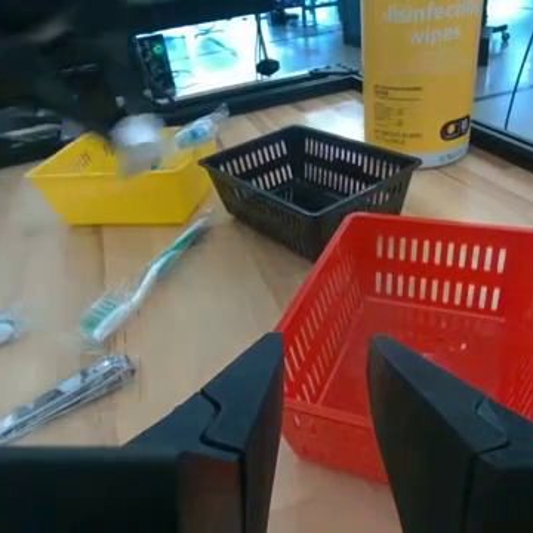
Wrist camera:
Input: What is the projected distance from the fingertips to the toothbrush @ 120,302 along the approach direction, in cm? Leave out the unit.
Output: 20.3
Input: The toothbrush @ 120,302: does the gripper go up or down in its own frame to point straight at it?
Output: down
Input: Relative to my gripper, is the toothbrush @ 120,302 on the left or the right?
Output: left
